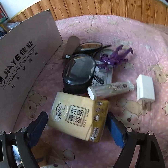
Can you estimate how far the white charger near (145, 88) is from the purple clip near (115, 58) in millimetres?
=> 76 mm
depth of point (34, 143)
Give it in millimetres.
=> 55 mm
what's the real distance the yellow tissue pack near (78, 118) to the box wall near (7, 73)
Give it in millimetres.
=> 127 mm
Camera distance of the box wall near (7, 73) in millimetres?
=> 90 mm
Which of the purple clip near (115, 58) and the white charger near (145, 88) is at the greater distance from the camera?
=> the purple clip
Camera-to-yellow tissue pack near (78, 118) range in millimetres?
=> 94 mm
